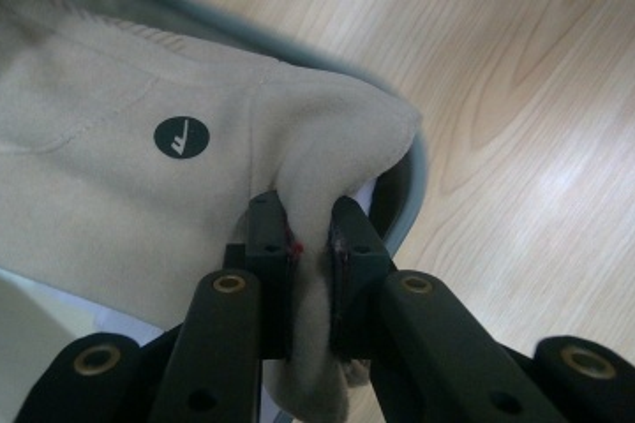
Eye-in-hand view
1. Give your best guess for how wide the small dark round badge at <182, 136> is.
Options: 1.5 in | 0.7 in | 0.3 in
0.7 in
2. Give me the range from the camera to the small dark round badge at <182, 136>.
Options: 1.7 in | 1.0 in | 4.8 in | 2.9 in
4.8 in
